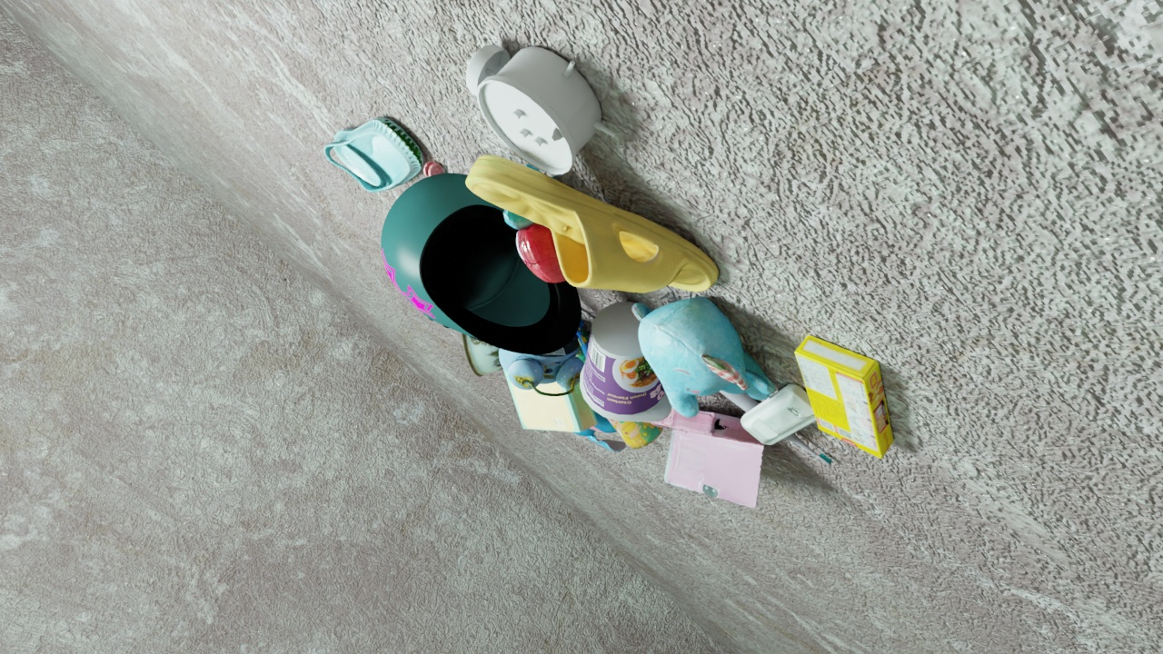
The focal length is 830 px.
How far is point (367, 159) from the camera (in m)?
1.145
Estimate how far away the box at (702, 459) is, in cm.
115.7
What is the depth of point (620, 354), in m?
0.988
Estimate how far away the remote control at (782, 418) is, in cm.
96.0
